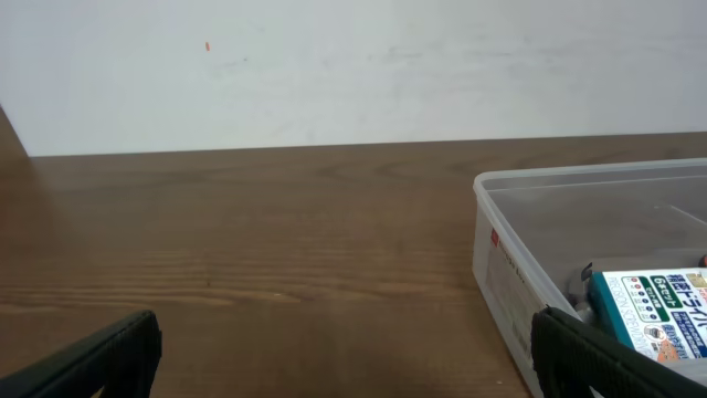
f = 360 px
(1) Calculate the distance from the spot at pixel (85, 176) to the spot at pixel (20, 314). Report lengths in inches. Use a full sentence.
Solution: As the crow flies, the spot at pixel (85, 176) to the spot at pixel (20, 314) is 12 inches.
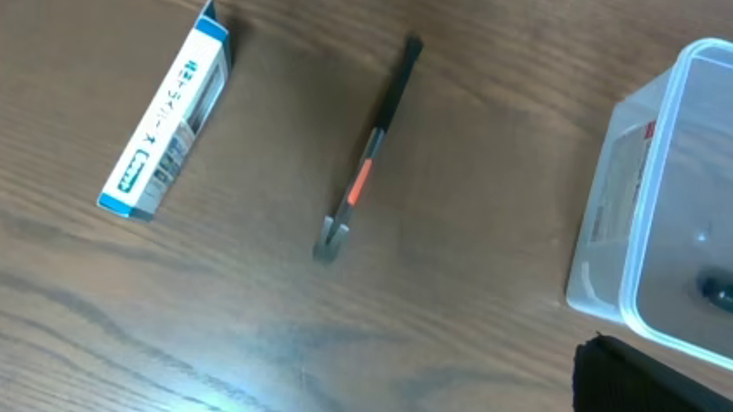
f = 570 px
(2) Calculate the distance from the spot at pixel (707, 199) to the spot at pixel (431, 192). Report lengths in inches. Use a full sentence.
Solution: As the crow flies, the spot at pixel (707, 199) to the spot at pixel (431, 192) is 8 inches.
